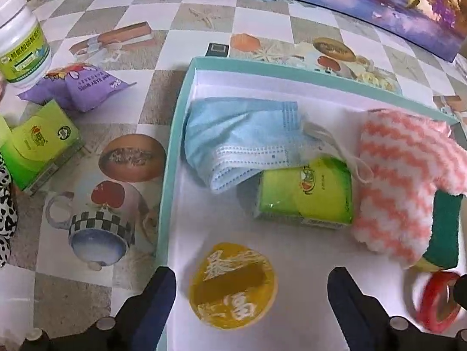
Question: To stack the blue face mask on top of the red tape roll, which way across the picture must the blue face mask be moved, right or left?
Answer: right

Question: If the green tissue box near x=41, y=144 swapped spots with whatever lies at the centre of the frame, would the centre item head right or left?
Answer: left

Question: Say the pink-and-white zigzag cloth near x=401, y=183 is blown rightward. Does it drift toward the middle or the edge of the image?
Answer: the edge

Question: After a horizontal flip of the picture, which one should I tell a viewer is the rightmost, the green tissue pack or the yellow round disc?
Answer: the yellow round disc

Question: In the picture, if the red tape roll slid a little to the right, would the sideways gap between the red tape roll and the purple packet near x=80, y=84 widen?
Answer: yes

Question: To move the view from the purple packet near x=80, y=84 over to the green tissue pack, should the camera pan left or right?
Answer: right

